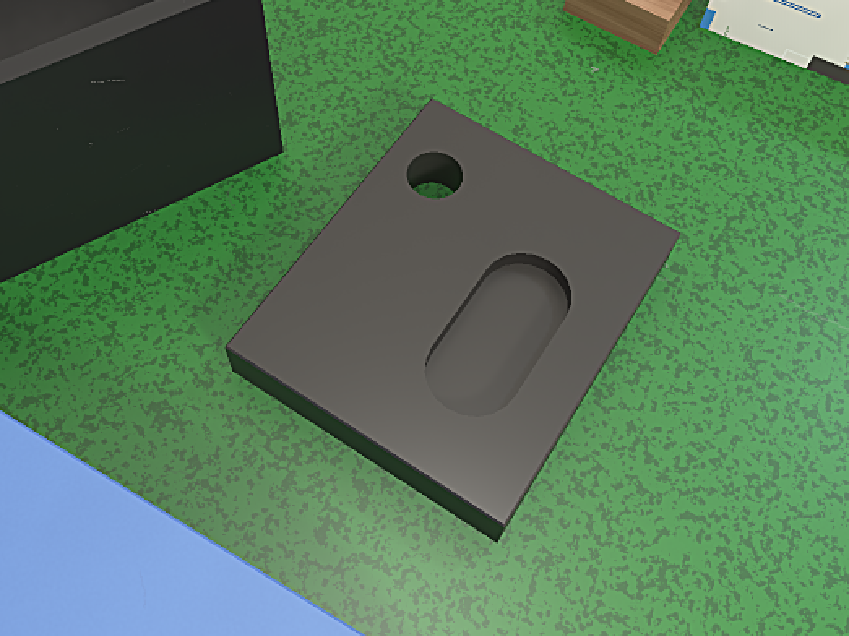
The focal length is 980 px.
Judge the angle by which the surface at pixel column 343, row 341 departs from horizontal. About 0 degrees
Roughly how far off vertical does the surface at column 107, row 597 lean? About 90 degrees
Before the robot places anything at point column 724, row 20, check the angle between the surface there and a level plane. About 90 degrees
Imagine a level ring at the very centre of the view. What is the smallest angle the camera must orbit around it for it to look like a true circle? About 26 degrees
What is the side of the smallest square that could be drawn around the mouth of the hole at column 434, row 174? About 1.6 centimeters
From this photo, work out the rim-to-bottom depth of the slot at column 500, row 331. About 0.6 centimeters
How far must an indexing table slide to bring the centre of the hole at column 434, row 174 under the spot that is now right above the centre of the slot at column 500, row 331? About 5.2 centimeters
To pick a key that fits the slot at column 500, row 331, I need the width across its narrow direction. About 2.5 centimeters
